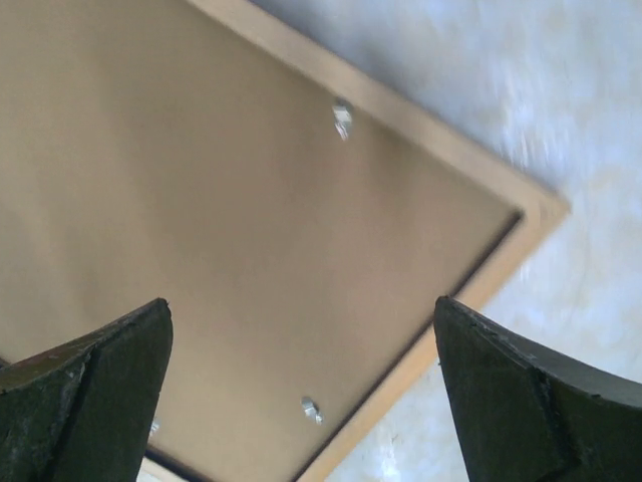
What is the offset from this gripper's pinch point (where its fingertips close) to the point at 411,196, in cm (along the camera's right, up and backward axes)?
(5.7, 4.7, -9.6)

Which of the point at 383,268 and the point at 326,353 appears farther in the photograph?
the point at 326,353

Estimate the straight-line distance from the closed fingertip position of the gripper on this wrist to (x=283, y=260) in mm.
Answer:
124

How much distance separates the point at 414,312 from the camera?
0.270 meters

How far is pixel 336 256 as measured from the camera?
26.5cm

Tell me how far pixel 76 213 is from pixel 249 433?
20.2 centimetres

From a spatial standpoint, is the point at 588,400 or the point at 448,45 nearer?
the point at 588,400

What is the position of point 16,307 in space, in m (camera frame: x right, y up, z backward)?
(-0.231, -0.051, -0.322)

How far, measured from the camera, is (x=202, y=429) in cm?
33.6

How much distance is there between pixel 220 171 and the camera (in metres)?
0.256

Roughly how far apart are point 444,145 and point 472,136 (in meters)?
0.015

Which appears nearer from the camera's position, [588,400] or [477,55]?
[588,400]

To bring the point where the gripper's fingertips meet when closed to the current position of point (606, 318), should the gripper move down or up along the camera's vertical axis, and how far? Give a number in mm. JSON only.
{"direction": "down", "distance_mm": 24}

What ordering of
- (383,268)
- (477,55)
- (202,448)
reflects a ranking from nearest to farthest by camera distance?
(477,55), (383,268), (202,448)

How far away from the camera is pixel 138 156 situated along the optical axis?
0.853 feet

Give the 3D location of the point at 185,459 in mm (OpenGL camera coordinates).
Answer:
(-112, -179, -351)

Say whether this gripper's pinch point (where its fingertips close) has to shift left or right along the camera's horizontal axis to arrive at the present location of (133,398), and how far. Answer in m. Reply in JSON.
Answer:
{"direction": "left", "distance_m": 0.043}

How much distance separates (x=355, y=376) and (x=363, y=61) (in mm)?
197

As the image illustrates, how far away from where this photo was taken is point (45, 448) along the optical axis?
0.074 meters

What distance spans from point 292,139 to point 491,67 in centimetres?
10.8

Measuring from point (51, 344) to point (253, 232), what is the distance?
19.9cm

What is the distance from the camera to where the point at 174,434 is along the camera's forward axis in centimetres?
34.3

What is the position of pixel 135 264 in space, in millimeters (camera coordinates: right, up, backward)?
(-124, -16, -287)

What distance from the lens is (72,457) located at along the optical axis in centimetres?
8.3

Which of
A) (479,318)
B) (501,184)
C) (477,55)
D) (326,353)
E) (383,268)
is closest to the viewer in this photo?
(479,318)

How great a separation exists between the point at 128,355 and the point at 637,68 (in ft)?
0.810

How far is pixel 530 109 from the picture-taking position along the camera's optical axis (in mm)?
219
